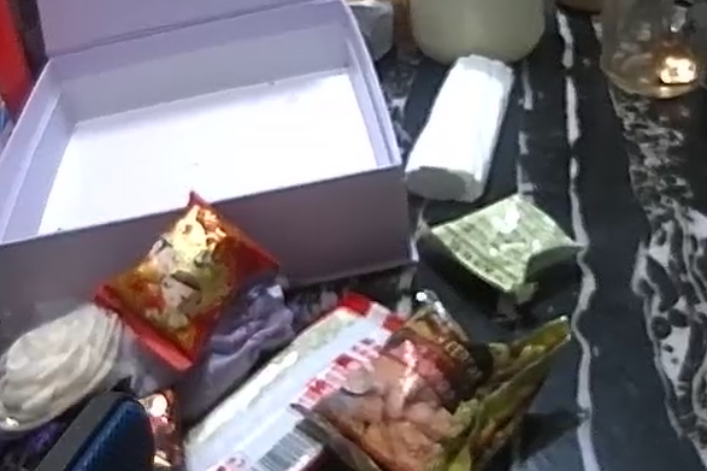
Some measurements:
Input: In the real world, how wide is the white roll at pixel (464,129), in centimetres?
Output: 4.2 cm
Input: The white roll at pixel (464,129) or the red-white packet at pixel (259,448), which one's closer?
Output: the red-white packet
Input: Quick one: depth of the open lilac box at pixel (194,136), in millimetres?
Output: 467 mm
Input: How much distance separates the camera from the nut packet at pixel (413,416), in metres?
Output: 0.238 m
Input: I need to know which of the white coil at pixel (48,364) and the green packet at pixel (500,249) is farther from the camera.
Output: the green packet
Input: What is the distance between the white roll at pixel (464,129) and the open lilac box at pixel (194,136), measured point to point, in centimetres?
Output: 18.2 cm
